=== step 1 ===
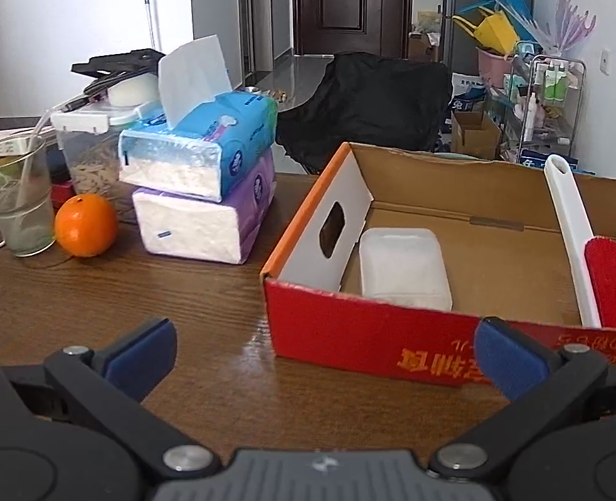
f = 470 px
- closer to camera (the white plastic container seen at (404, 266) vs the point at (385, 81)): The white plastic container seen at (404, 266)
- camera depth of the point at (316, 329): 0.29 meters
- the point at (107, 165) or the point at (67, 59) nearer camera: The point at (107, 165)
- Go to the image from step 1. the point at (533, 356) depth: 0.10 meters
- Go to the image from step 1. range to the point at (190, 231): 0.40 meters
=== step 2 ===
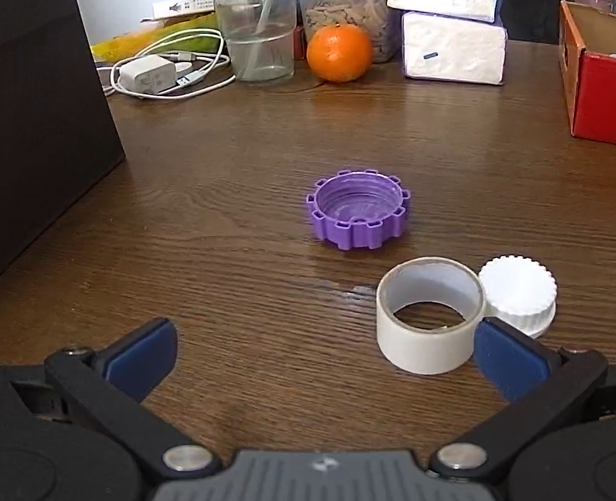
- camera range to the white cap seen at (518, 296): 0.19 meters
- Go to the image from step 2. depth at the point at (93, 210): 0.30 meters
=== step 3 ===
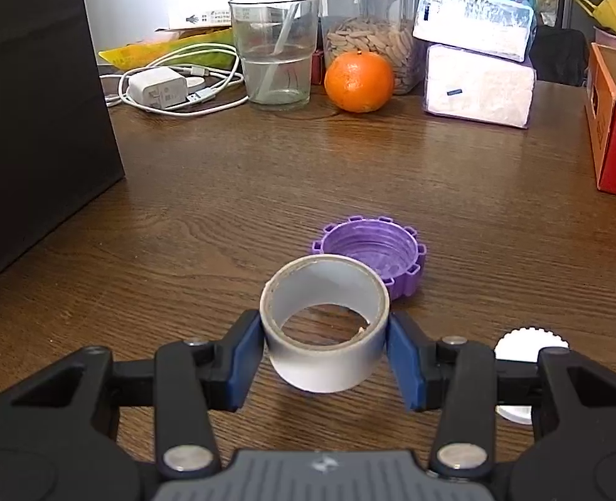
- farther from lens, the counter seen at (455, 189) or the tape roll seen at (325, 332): The counter
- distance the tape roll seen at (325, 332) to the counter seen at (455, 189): 0.15 meters
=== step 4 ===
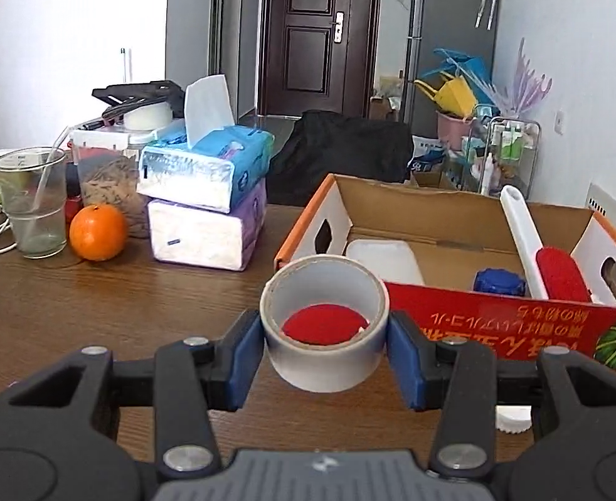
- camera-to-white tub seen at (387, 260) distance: 0.42 meters
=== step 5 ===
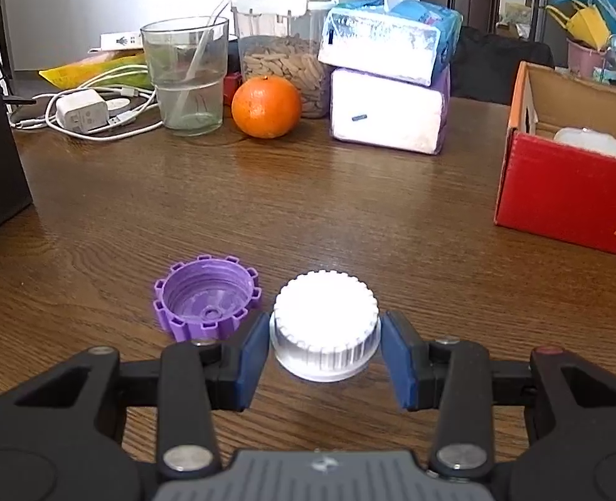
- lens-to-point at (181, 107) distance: 0.42 meters
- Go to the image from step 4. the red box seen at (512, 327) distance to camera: 0.32 meters
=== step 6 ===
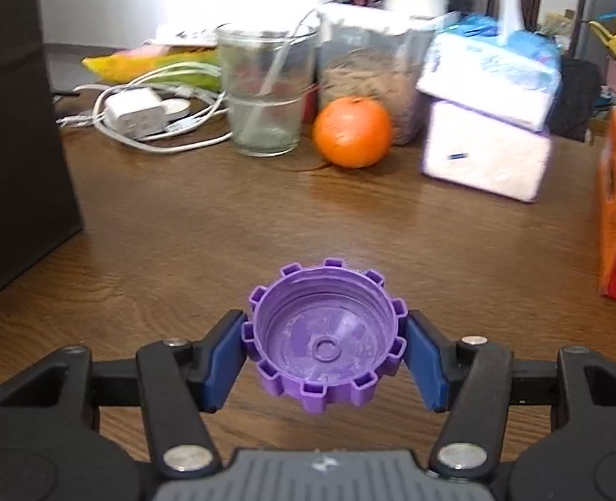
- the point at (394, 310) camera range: 0.14 meters
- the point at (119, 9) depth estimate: 2.99 meters
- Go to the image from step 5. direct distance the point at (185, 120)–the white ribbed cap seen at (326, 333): 0.34 meters
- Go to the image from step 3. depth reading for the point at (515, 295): 0.22 meters
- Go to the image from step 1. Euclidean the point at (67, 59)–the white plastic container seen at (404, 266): 3.10 meters
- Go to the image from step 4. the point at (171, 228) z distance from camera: 0.45 meters
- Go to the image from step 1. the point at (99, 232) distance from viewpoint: 0.41 meters
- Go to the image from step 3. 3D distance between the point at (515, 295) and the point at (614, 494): 0.19 meters
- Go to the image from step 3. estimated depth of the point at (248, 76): 0.42 meters
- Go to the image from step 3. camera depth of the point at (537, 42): 1.40 meters
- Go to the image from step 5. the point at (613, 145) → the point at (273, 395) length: 0.33 meters
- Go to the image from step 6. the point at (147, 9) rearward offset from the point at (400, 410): 2.68 meters
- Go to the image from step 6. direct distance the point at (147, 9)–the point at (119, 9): 0.31 meters
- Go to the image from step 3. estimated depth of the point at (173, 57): 0.52 meters
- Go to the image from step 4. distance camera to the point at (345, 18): 4.18 meters
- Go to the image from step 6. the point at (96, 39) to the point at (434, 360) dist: 3.98 meters
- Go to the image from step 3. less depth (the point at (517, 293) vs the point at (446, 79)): The point at (517, 293)
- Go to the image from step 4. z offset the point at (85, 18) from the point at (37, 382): 2.31 meters
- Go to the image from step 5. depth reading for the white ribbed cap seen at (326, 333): 0.14 meters
